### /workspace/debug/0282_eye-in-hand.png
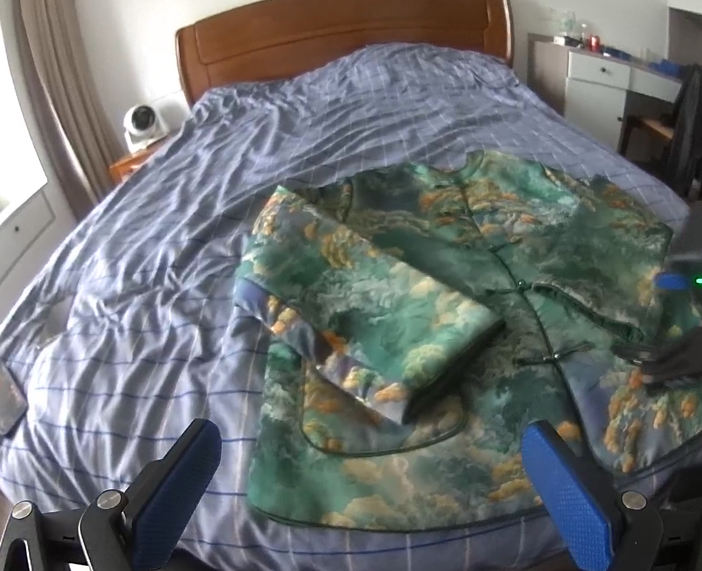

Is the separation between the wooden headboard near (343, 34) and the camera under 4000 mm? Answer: yes
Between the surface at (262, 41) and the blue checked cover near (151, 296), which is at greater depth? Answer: Farther: the surface at (262, 41)
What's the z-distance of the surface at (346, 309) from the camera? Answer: The camera is 352 mm from the surface at (346, 309).
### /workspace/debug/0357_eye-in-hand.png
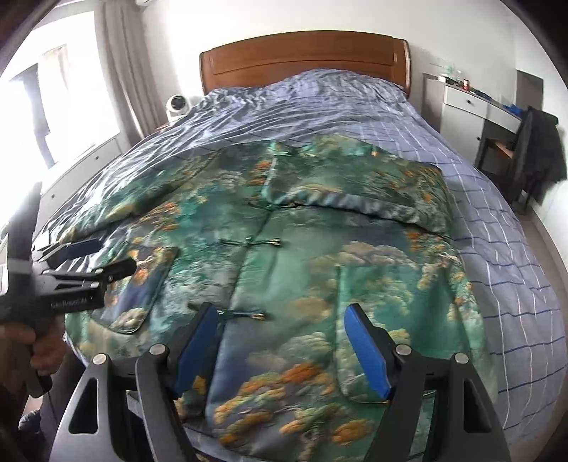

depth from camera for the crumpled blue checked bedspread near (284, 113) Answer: I'd say 907 mm.
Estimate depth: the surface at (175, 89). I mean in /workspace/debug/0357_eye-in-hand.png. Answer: It's about 1693 mm away.
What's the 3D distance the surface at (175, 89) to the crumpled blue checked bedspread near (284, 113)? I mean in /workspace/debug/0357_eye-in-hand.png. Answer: About 1742 mm apart.
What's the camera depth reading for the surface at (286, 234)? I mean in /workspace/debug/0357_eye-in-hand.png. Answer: About 271 mm from the camera.
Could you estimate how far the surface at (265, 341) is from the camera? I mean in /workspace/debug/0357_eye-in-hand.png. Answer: 182 mm, roughly.
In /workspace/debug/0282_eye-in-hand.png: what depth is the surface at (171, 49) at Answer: Approximately 1609 mm.
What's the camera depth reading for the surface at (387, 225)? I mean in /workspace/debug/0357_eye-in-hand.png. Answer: That's 269 mm.
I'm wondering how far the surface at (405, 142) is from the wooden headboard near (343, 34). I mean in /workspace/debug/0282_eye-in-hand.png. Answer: Somewhere around 1204 mm.
